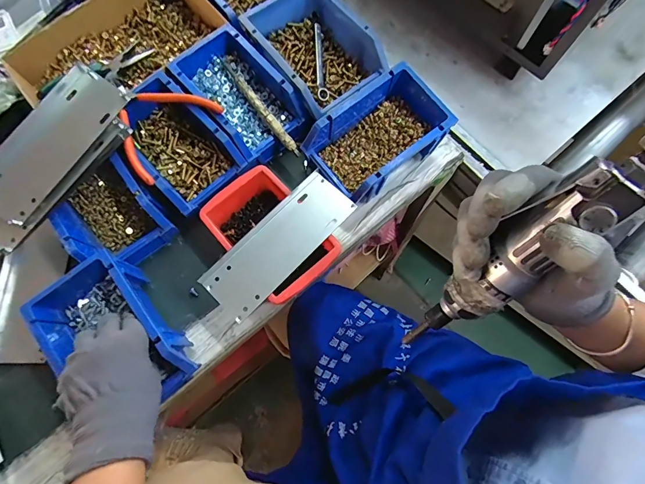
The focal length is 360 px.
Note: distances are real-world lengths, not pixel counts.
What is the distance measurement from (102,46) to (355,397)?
645mm

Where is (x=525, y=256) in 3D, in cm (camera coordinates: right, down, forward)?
(13.5, 0.9, 24.2)

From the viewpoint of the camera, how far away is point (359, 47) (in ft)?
1.58

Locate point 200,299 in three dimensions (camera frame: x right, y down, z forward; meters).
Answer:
(-0.149, 0.070, 0.442)

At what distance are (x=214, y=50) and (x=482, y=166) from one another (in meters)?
0.40

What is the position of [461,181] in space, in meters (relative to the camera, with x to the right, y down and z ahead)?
(0.209, -0.092, 0.547)

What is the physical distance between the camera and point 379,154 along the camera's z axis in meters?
0.46

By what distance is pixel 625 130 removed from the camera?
1.811ft

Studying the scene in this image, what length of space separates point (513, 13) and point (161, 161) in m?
0.54

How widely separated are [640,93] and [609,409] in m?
0.53

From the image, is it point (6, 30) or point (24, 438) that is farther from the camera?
point (6, 30)

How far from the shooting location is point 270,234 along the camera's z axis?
1.346 feet

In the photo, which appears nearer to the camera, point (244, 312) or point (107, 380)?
point (107, 380)

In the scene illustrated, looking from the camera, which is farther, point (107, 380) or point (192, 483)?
point (192, 483)

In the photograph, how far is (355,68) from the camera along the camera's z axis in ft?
1.62

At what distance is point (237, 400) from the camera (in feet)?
3.65

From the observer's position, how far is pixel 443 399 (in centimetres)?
44.4

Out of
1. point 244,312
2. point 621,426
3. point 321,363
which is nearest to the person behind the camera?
point 621,426

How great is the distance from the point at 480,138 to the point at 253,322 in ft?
1.33

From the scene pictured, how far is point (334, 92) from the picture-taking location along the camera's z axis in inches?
19.31

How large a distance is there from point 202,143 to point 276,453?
94.5 centimetres

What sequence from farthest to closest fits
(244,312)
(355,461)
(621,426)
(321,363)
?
(321,363) > (355,461) > (244,312) > (621,426)

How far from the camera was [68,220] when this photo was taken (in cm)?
41.8
